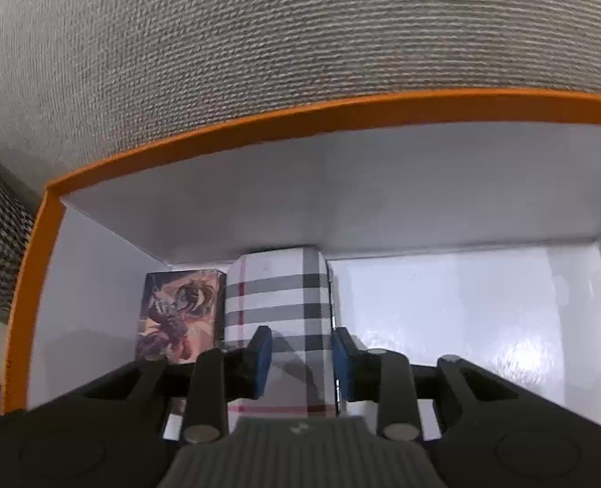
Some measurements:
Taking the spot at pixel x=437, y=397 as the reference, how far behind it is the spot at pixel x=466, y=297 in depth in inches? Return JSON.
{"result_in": 3.7}

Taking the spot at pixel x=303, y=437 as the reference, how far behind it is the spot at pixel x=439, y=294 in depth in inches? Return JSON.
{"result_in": 4.9}

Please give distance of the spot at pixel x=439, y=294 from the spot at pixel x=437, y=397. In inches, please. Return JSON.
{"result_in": 4.3}

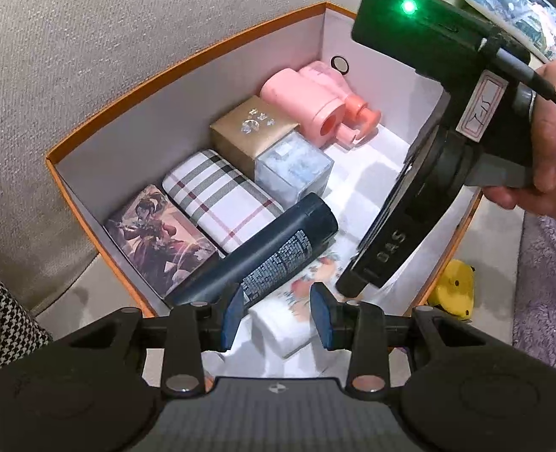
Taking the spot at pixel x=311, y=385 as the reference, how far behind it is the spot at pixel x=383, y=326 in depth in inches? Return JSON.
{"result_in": 0.9}

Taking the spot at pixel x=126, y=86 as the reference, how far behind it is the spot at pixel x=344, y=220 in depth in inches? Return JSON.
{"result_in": 2.8}

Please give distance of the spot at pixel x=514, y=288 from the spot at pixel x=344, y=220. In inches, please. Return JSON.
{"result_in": 7.5}

